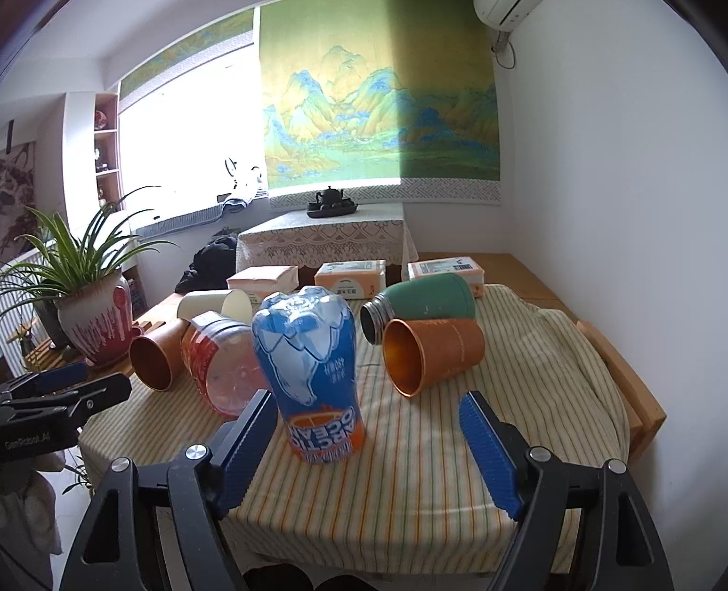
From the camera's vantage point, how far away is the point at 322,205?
1.281 metres

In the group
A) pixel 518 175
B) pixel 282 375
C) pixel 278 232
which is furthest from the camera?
pixel 518 175

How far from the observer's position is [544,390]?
0.233 meters

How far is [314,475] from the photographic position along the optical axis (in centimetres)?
18.4

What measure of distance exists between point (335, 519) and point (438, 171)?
174.3 centimetres

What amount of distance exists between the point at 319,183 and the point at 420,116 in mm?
737

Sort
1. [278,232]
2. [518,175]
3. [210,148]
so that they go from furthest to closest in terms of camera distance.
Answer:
1. [210,148]
2. [518,175]
3. [278,232]

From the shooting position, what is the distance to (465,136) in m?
1.458

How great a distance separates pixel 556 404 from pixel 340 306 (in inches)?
8.52

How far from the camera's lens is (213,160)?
2147 millimetres

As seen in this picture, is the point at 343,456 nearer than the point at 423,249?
Yes

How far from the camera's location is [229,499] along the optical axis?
0.058 metres

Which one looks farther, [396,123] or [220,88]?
[220,88]

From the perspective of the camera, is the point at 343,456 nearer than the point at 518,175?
Yes

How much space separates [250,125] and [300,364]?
8.286 ft

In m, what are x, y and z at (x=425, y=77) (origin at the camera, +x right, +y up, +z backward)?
(0.354, 1.295, -1.324)

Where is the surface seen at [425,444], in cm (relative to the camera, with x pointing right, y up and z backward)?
(4.9, -11.8, -20.5)

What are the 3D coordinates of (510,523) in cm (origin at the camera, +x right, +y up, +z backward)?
(9.6, -14.7, -12.7)

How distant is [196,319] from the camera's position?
26.9cm

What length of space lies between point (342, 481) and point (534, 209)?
1565 millimetres

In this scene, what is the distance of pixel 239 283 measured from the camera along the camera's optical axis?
18.86 inches

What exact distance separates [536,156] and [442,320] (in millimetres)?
1418

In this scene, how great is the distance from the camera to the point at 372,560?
13.6 cm
